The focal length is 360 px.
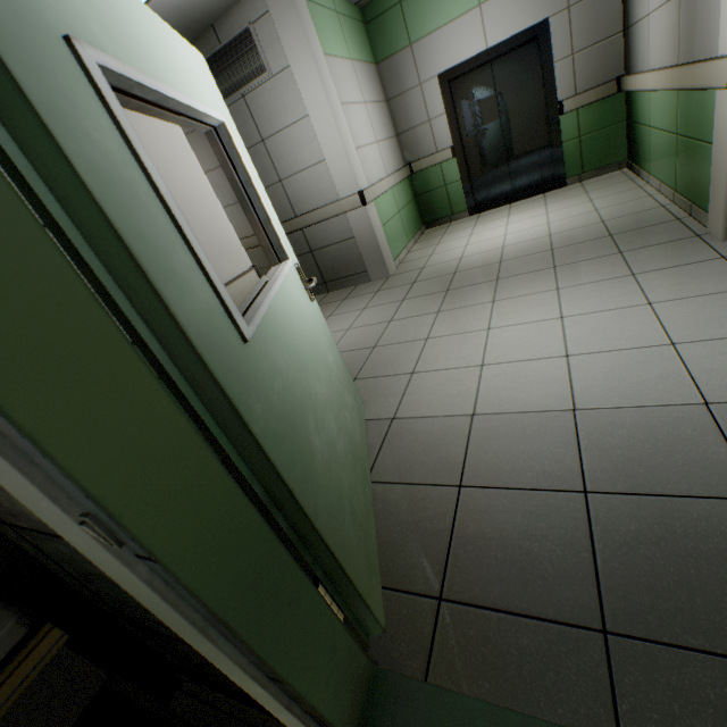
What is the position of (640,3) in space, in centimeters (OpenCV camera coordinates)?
(289, -375, 379)

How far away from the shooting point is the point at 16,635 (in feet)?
1.91

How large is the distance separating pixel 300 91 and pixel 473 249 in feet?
8.96

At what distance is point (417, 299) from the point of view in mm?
3918

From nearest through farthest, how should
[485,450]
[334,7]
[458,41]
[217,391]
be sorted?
1. [217,391]
2. [485,450]
3. [334,7]
4. [458,41]

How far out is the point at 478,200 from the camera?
6301 mm

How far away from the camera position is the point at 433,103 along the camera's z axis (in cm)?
567

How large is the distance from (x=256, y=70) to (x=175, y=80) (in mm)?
3914

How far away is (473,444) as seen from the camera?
6.16ft

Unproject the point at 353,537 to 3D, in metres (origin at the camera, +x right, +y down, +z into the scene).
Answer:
(-0.03, 0.62, 1.28)

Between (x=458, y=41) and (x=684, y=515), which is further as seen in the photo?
(x=458, y=41)

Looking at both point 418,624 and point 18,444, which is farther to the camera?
point 418,624

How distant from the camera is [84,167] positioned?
607 millimetres

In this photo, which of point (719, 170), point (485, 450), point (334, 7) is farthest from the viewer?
point (334, 7)

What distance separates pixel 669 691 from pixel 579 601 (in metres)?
0.26

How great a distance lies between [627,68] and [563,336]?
4647 millimetres

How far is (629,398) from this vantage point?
176 centimetres

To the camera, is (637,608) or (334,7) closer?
(637,608)

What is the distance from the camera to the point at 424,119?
19.1ft

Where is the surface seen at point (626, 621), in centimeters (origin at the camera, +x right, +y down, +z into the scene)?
(78, 76, 107)

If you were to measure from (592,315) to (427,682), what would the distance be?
7.60 feet

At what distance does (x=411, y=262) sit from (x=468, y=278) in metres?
1.51

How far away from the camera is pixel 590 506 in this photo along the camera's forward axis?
1396 millimetres
